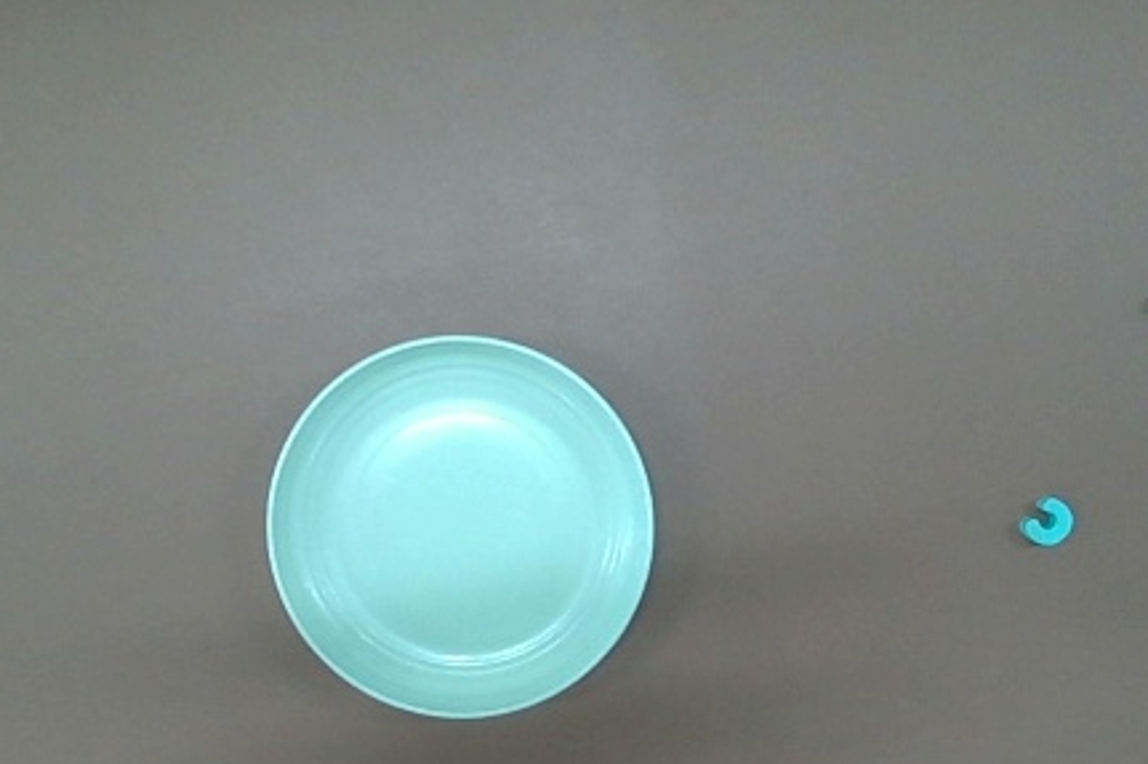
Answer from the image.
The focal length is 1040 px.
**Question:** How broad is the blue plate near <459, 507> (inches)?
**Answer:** 7.8 inches

